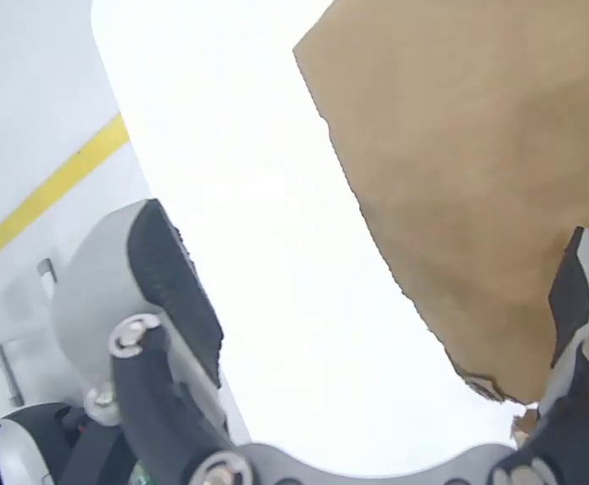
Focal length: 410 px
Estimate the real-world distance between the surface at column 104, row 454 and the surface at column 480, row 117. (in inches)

5.1 inches.

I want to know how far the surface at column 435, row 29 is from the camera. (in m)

0.123 meters.

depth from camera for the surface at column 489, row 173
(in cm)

12.3 centimeters.

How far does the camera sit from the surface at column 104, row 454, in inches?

3.4 inches.

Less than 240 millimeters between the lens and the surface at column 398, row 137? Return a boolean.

True

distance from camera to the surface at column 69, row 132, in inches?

63.0 inches.

